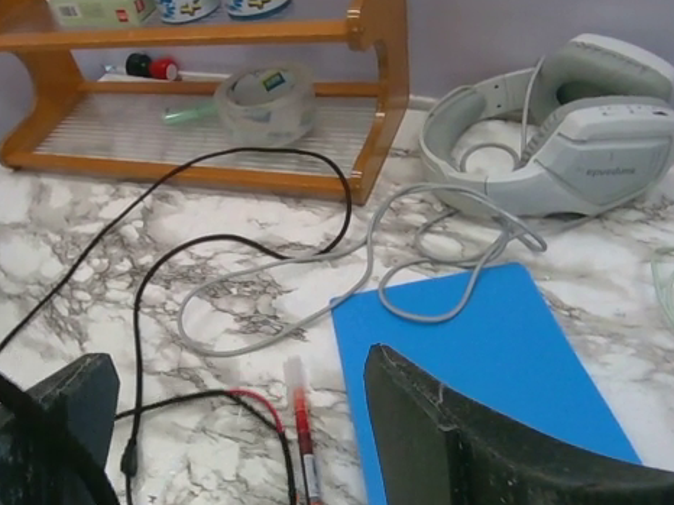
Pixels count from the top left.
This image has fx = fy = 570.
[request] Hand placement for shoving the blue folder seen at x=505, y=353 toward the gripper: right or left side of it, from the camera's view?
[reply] right
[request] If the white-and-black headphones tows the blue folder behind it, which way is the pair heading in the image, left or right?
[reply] right
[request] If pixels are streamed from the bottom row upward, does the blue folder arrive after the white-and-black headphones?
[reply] no
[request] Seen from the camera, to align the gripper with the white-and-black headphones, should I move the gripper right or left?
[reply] right
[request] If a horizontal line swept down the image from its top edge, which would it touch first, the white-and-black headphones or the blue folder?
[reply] the white-and-black headphones
